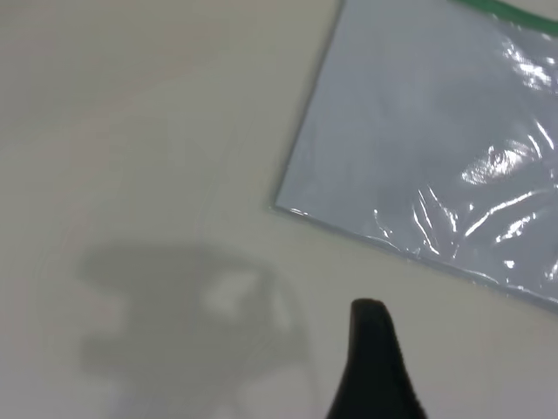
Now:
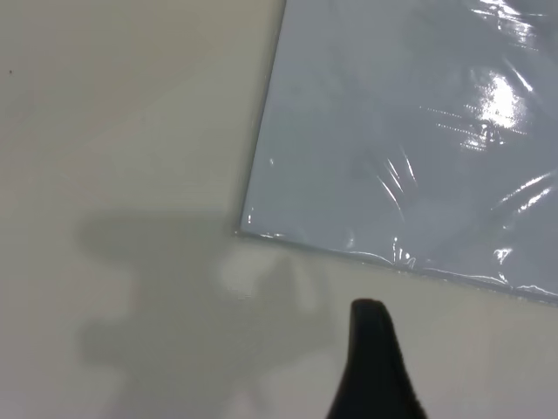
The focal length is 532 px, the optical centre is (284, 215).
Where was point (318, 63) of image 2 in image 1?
[357, 74]
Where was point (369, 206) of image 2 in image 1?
[387, 199]
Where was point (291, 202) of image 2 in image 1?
[321, 187]
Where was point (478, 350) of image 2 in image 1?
[470, 336]
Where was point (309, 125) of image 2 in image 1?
[343, 125]
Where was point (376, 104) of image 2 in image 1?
[402, 114]
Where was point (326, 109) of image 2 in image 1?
[359, 113]
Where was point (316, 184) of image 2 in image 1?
[344, 175]
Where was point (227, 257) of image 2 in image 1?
[262, 227]
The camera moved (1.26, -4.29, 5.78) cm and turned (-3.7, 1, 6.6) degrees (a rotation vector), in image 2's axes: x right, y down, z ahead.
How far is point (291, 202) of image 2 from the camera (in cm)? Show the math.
Same point in image 1: (321, 187)
Lens distortion: small
Corrected for the turn = (321, 187) rotated by (3.7, -1, -6.6) degrees = (306, 149)
Disparity in y = 149 − 202 = -53 px
Pixels from centre = 149 − 215 = -66 px
Depth = (focal length × move down − pixels from centre × move ahead) / disparity = (532 × (-4.29) − (-66) × 5.78) / (-53) = (-2282.28 − (-381.48)) / (-53) = -1900.8 / (-53) = 35.9 cm
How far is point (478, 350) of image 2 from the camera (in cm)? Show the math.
Same point in image 1: (470, 336)
Lens distortion: small
Corrected for the turn = (470, 336) rotated by (3.7, -1, -6.6) degrees = (468, 279)
Disparity in y = 279 − 350 = -71 px
Pixels from centre = 279 − 215 = 64 px
Depth = (focal length × move down − pixels from centre × move ahead) / disparity = (532 × (-4.29) − 64 × 5.78) / (-71) = (-2282.28 − 369.92) / (-71) = -2652.2 / (-71) = 37.4 cm
